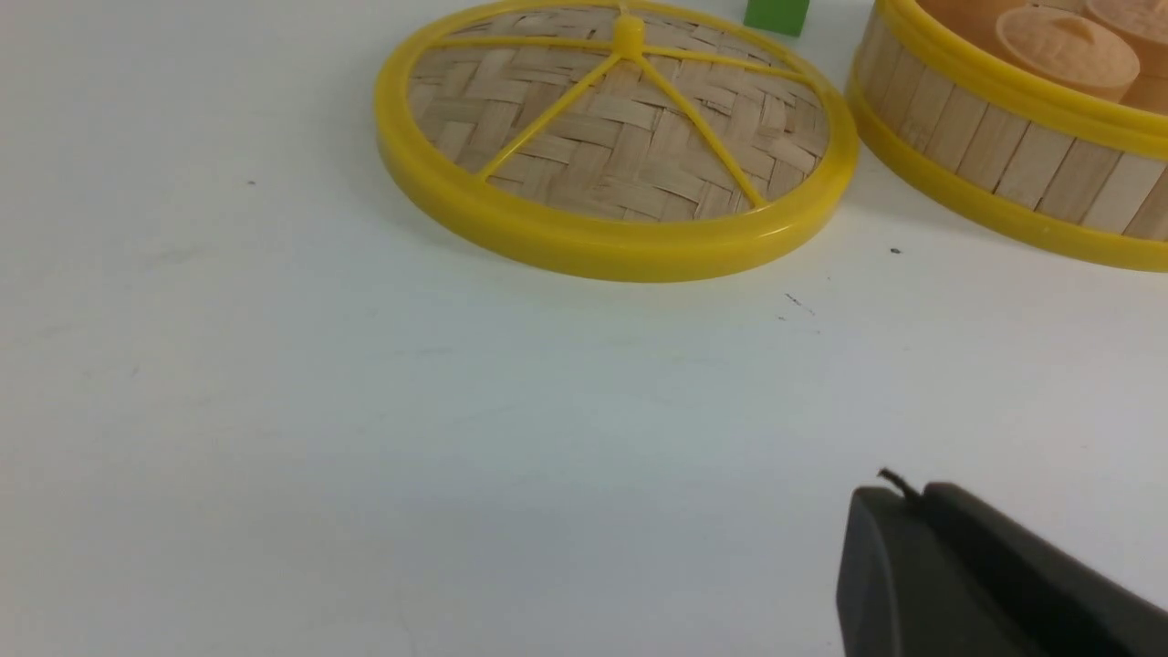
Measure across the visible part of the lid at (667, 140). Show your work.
True size ≈ 20.0 cm
Opposite edges: (381, 136), (856, 144)
Apparent size = √((856 − 381)² + (144 − 136)²) = 475 px
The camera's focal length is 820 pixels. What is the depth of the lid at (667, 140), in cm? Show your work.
Depth = focal length × true size / apparent size = 820 × 20.0 / 475 = 34.5 cm
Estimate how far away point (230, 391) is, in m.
0.25
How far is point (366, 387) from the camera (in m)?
0.26
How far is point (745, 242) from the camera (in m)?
0.31
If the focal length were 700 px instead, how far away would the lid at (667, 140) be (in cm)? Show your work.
Depth = focal length × true size / apparent size = 700 × 20.0 / 475 = 29.5 cm
